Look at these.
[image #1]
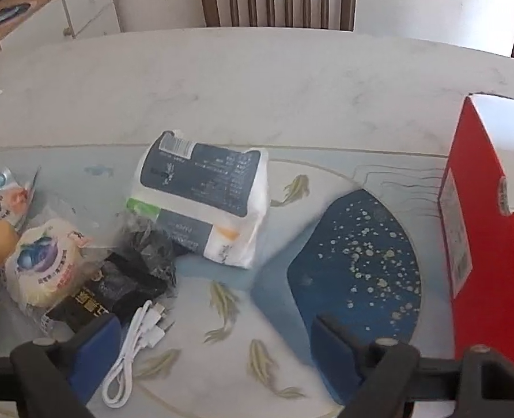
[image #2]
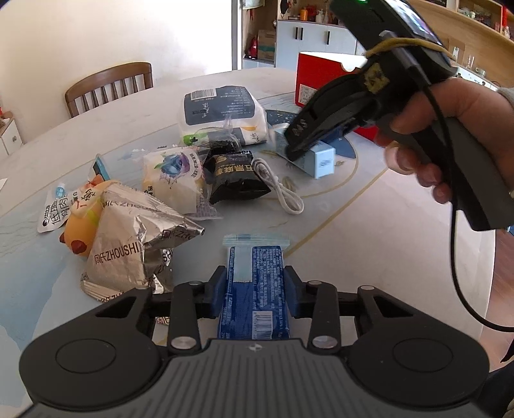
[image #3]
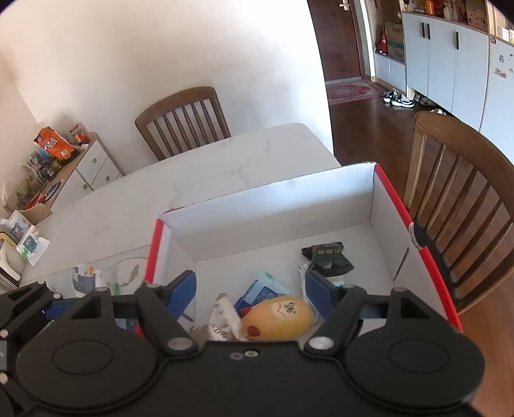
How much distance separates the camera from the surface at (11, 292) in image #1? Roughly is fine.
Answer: Depth: 0.27 meters.
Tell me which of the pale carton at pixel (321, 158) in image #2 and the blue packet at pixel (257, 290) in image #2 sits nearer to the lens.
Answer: The blue packet is nearer.
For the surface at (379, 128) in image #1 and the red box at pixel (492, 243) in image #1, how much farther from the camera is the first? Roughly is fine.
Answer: 0.21 meters, approximately.
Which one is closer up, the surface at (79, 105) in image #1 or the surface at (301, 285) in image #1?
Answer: Closer: the surface at (301, 285) in image #1
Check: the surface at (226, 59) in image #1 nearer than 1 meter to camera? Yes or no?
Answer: Yes.
